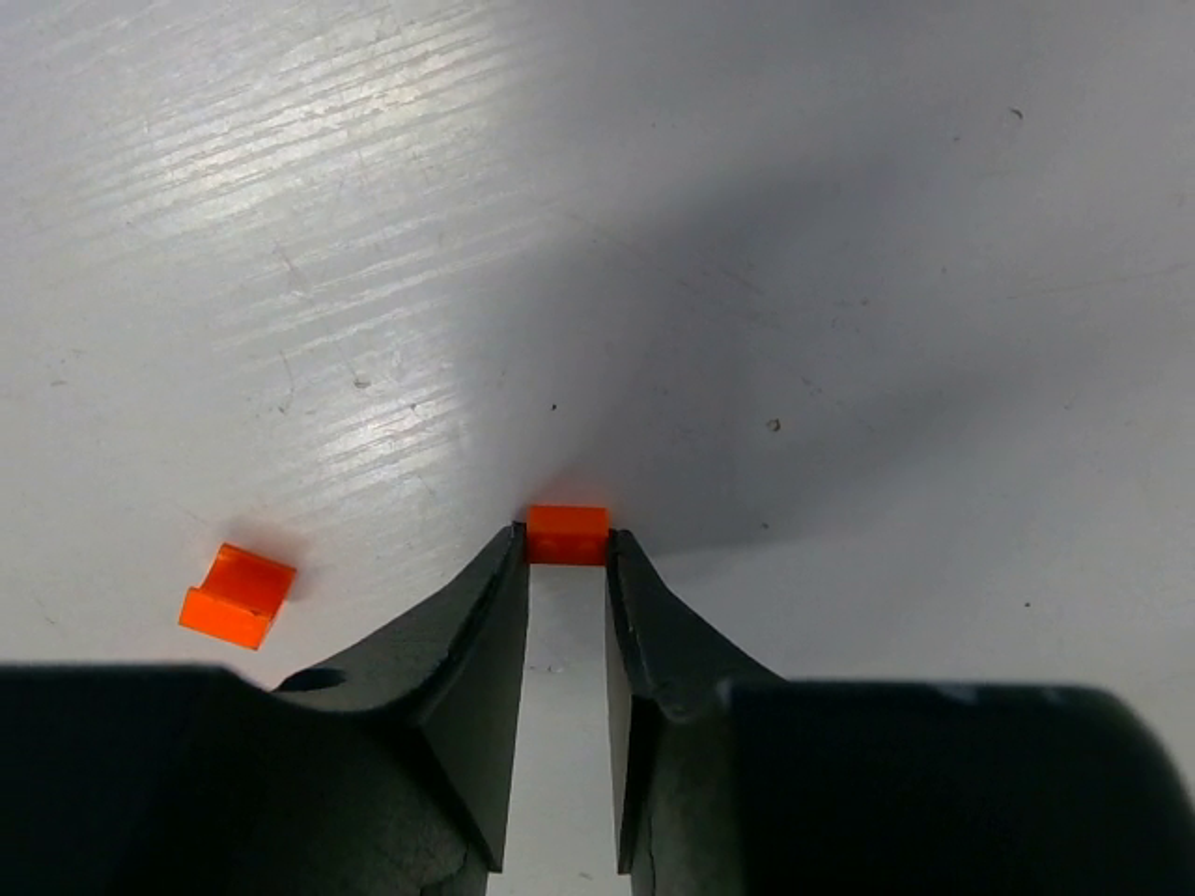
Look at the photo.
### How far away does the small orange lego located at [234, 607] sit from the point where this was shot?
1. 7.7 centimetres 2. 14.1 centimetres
2

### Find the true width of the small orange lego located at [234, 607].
1.4 centimetres

